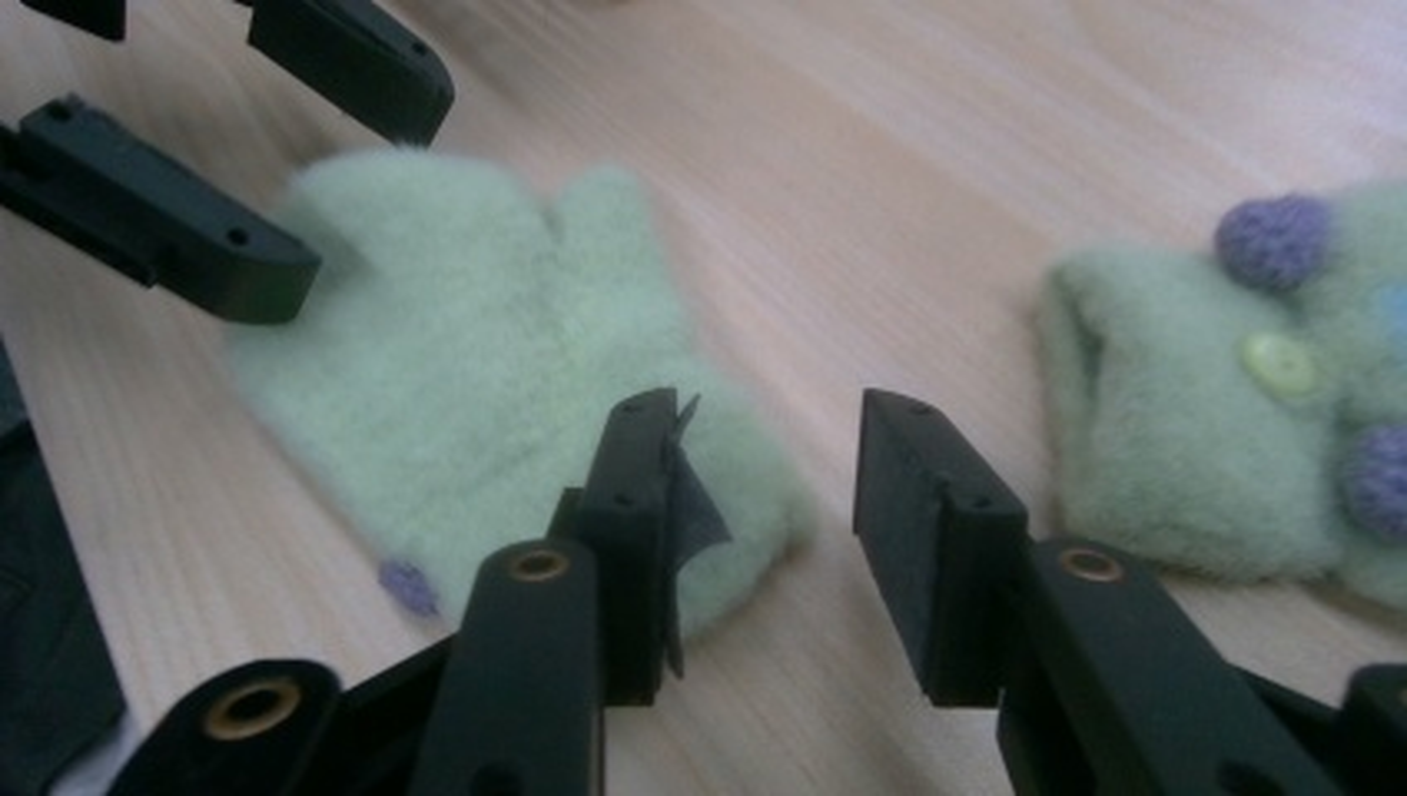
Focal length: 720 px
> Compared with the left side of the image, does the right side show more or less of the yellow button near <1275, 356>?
More
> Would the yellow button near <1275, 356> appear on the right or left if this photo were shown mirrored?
Left
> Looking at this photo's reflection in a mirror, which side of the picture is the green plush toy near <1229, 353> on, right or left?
Left
